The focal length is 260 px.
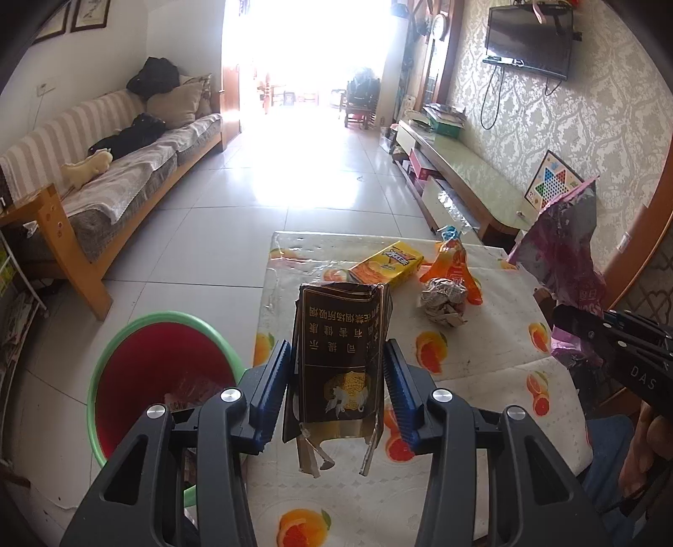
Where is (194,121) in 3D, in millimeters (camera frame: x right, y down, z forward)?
(-1063, -1210, 1434)

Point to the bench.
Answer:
(484, 379)

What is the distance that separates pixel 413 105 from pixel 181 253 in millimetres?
2669

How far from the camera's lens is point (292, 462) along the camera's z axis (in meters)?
0.223

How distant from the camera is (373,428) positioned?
0.106 metres

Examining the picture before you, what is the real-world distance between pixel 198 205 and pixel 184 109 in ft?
2.919

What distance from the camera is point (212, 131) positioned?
156.7cm

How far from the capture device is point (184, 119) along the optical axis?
1.366 metres

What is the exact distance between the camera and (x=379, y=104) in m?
2.614

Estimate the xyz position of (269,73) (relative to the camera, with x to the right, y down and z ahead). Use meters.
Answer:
(-1.010, -3.140, 2.823)

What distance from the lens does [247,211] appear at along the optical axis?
130.8 cm

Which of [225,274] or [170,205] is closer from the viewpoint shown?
[225,274]

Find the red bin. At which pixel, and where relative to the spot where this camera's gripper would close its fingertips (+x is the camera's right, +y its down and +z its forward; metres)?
[160,379], offset (-0.283, 0.119, 0.193)

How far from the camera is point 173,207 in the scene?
4.231 ft

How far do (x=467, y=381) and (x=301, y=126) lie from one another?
317.7 cm

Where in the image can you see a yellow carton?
(387,263)

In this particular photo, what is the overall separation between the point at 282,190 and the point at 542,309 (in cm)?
146.0

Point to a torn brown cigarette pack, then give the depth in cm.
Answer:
(339, 354), 11.0 cm

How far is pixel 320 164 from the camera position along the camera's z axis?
1.846m

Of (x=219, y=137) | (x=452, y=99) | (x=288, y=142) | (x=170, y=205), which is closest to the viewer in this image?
(x=170, y=205)

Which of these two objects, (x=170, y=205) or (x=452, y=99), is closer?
(x=170, y=205)
